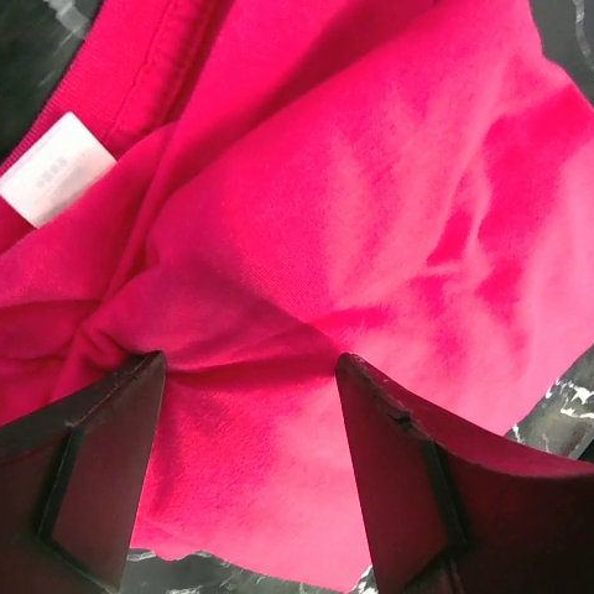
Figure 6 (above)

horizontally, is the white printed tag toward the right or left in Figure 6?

left

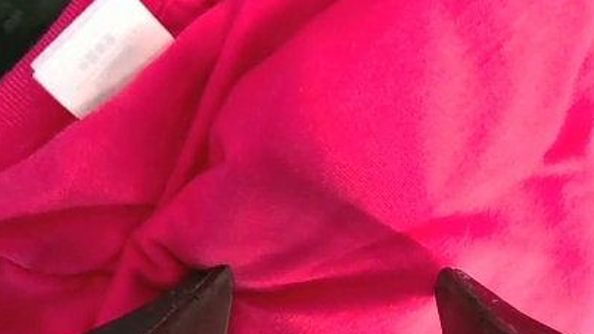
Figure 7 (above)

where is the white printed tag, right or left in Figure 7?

left

